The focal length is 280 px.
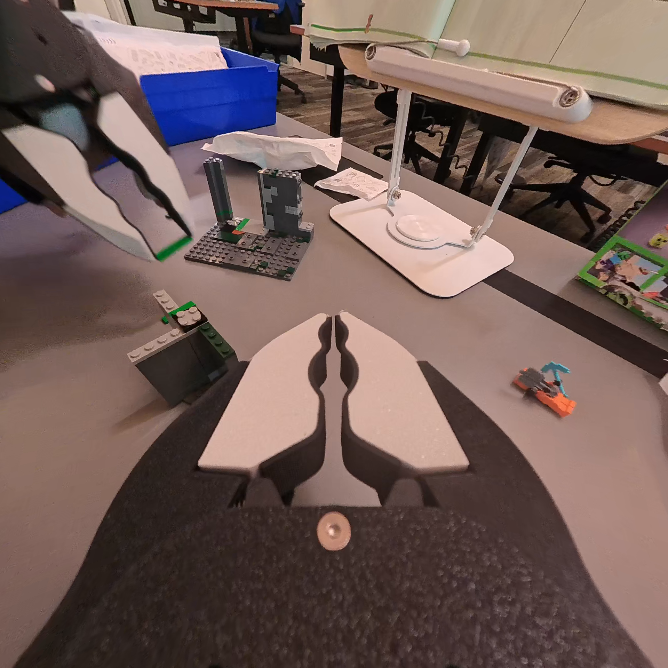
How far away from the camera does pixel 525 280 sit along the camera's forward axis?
343mm

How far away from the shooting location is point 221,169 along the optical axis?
0.33 m

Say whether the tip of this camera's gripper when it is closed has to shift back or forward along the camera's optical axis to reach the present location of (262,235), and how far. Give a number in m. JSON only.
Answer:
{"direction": "forward", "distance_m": 0.209}

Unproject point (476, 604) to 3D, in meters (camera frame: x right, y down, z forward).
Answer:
(0.021, 0.040, 0.041)

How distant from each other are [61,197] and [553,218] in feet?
8.20

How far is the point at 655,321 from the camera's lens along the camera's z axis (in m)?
0.30

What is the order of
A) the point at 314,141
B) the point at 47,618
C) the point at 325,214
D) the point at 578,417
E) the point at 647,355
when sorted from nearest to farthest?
the point at 47,618, the point at 578,417, the point at 647,355, the point at 325,214, the point at 314,141

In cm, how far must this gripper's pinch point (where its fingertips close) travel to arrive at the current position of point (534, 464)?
19.0

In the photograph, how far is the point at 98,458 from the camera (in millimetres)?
187

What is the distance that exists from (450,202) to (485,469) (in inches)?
19.55

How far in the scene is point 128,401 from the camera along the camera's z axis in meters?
0.21

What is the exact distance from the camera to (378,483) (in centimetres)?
7.1

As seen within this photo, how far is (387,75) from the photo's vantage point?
11.49 inches

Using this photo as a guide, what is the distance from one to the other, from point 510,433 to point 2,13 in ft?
1.33

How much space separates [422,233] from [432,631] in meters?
0.39

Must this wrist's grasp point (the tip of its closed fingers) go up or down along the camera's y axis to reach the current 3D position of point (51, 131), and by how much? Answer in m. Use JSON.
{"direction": "up", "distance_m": 0.113}

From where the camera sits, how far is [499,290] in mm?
328

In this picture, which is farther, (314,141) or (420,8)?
(314,141)

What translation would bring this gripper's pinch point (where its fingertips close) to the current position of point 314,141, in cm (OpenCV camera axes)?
(-4.0, -37.7, 41.8)

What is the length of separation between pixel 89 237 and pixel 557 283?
0.57 meters

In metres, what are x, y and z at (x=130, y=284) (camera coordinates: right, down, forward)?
(-0.211, -0.051, 0.291)

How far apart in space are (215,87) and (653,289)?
72.1cm

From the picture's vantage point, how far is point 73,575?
15.0 cm

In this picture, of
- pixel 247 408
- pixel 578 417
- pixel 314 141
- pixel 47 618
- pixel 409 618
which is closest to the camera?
pixel 409 618

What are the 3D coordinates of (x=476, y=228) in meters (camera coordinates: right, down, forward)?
(0.182, -0.135, 0.358)

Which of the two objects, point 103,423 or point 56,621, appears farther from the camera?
point 103,423

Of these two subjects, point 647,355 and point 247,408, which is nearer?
point 247,408
